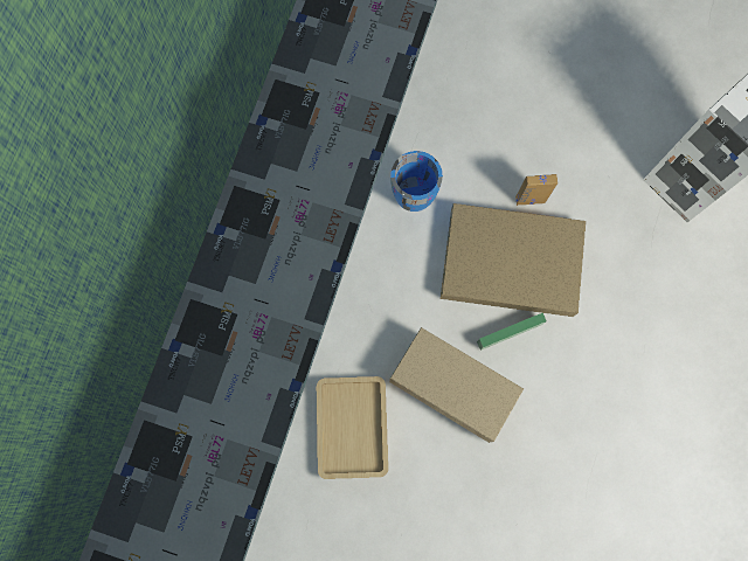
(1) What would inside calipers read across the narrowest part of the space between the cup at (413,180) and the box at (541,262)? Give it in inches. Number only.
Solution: 0.8
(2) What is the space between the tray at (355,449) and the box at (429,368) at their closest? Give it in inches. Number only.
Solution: 0.2
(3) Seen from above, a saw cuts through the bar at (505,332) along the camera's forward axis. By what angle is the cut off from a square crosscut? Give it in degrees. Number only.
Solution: 22
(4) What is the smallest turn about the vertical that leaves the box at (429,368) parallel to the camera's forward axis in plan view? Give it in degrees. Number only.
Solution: 58
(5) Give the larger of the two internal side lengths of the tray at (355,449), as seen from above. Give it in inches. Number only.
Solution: 3.5
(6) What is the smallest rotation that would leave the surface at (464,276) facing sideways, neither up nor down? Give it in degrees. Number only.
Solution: 90
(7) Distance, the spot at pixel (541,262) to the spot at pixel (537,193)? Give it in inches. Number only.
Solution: 2.9
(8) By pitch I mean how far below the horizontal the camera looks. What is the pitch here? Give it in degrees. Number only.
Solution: 77
